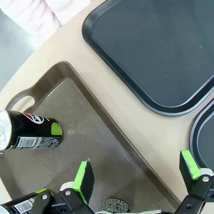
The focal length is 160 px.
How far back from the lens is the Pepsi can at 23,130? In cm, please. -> It's 18.2 cm away.
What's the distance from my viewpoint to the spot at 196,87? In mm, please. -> 223 mm.
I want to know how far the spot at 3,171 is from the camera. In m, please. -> Around 0.292 m.
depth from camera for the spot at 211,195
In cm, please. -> The spot at 211,195 sits about 7.5 cm away.
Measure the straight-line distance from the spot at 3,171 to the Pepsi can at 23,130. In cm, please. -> It comes to 20.6 cm.
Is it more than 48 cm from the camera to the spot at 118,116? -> no
